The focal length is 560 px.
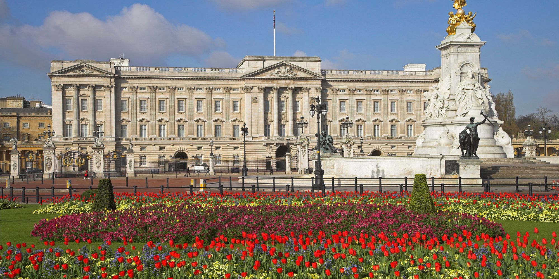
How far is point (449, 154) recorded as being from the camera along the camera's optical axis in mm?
33750

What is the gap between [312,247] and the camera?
911 centimetres

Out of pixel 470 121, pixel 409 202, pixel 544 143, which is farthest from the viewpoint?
pixel 544 143

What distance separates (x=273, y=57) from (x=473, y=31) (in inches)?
1731

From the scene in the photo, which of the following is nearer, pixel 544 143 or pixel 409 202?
pixel 409 202

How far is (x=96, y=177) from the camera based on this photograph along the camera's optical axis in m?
48.2

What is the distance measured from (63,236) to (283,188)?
54.2 ft

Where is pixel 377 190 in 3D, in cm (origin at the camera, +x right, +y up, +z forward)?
(467, -242, 2678)

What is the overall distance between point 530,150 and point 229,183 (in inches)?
1309

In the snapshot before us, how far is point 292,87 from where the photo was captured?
78375 millimetres

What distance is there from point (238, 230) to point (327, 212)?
2.61 metres

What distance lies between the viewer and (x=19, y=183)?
39.8 metres

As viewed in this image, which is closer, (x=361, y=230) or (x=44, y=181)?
(x=361, y=230)

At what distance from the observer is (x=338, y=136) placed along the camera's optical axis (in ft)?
261

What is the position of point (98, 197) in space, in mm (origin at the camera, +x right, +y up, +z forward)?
(-4835, -1538, 15016)

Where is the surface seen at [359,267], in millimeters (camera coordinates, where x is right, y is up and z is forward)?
(1129, -1800, 7922)

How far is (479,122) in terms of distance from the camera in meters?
29.6

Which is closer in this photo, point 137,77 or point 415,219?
point 415,219

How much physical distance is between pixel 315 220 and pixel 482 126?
25.0 meters

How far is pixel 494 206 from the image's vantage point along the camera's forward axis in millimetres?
16094

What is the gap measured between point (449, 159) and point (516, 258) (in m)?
23.9

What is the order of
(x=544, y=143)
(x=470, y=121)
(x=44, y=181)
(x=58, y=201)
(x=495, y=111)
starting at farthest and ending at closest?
(x=544, y=143)
(x=44, y=181)
(x=495, y=111)
(x=470, y=121)
(x=58, y=201)

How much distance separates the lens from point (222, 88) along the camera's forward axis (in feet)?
257
